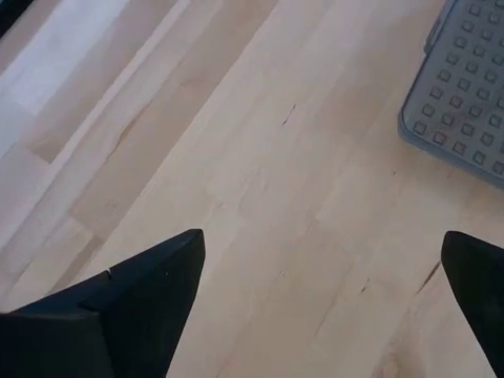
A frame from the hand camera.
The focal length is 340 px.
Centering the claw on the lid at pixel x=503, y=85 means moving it 0.166 m to the right and 0.043 m up.
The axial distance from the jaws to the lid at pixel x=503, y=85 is 0.198 m.
